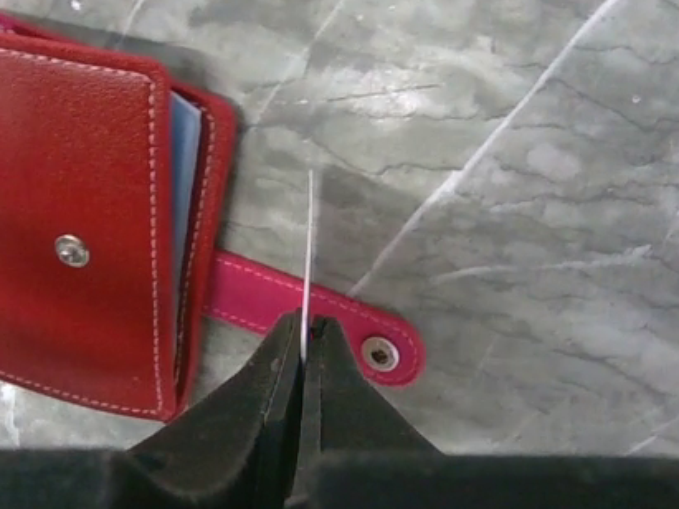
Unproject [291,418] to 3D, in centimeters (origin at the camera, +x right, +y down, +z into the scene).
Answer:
(-0.6, 2.1, 9.3)

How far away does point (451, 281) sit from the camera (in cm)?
16.4

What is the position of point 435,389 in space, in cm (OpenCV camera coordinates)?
(2.4, 3.4, 18.2)

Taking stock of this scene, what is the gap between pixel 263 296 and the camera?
0.181 meters

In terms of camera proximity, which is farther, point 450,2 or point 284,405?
point 450,2

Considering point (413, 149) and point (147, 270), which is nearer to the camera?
point (413, 149)

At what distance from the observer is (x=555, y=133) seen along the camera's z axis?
0.455 feet

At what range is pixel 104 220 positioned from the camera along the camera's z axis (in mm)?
167

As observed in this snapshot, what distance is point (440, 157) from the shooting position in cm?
14.9

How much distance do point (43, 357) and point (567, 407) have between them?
0.457ft

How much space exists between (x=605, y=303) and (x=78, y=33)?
132mm

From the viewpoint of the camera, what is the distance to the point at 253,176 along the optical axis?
167mm

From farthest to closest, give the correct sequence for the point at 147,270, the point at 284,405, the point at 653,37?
the point at 147,270
the point at 653,37
the point at 284,405

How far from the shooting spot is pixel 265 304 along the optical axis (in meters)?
0.183

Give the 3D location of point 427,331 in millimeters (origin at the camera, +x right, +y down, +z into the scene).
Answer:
(21, 18, 173)

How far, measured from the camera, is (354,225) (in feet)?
0.541

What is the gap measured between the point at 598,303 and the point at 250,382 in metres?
0.086

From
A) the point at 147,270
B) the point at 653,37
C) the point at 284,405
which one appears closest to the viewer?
the point at 284,405

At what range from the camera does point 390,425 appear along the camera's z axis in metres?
0.087

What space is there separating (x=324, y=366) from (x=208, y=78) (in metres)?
0.078

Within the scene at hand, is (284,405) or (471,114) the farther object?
(471,114)

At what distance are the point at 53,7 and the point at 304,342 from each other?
100 mm

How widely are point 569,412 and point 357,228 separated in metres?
0.067
